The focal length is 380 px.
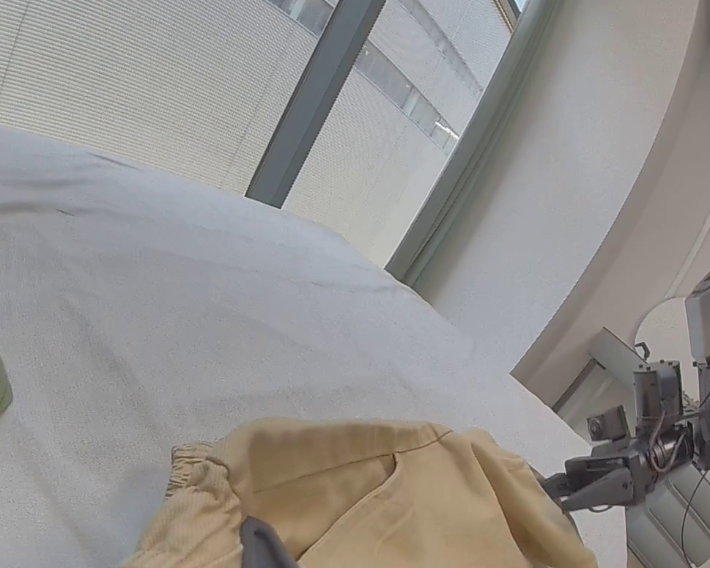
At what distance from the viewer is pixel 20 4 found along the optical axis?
2.014 feet

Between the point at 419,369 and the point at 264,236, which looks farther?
the point at 264,236

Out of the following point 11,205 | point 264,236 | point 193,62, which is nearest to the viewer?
point 11,205

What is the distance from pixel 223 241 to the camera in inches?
27.75

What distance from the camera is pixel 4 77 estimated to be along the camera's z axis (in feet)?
2.208

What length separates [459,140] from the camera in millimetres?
2093

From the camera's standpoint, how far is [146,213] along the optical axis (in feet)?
1.976

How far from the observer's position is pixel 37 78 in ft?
2.454

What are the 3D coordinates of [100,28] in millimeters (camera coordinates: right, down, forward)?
(-663, -780, 823)

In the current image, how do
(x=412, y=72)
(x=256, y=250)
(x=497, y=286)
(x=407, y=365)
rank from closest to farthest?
(x=407, y=365) → (x=256, y=250) → (x=412, y=72) → (x=497, y=286)

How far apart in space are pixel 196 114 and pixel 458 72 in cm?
141.5

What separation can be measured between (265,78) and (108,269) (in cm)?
123.1

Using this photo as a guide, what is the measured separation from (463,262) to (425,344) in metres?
1.425

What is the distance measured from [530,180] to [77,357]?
2239 mm

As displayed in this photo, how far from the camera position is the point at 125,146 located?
1.068 meters

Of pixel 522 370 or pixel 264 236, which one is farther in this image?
pixel 522 370

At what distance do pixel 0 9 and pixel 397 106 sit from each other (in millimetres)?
1584

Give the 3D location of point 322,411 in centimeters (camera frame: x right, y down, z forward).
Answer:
(-2.9, 12.9, 37.6)

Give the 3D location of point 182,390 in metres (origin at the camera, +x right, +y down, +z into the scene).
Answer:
(-0.136, 0.086, 0.274)

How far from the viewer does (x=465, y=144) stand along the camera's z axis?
2069 mm

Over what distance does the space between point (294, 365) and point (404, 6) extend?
5.575ft

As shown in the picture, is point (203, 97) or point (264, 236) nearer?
point (264, 236)

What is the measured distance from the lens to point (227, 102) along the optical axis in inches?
50.13
